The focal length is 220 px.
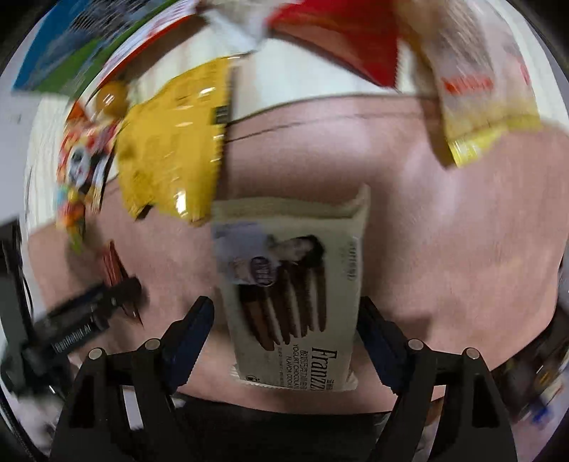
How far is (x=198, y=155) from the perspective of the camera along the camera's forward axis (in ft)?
0.313

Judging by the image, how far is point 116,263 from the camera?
0.158m
